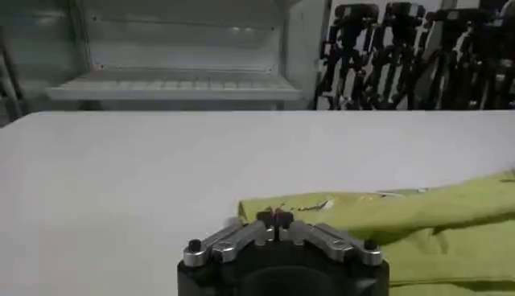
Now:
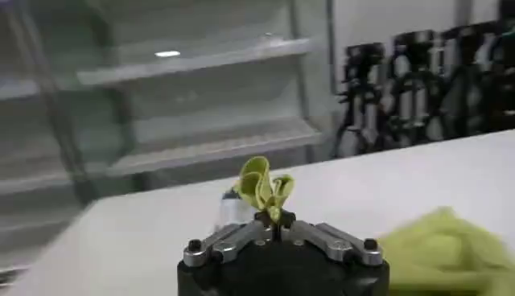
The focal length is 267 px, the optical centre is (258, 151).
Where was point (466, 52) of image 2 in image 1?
[447, 37]
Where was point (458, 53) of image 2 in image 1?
[440, 36]
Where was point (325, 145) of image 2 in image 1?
[300, 103]
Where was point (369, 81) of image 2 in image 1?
[355, 46]
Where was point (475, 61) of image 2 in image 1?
[454, 48]
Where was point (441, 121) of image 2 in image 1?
[408, 102]
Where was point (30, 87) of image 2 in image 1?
out of view
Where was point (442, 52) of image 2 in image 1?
[425, 33]
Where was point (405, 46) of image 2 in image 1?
[396, 17]
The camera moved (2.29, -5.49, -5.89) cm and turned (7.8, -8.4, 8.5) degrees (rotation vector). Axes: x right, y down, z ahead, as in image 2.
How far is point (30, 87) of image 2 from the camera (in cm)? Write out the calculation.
Match in image 1: out of view, so can't triangulate
Depth ≈ 89.0 cm
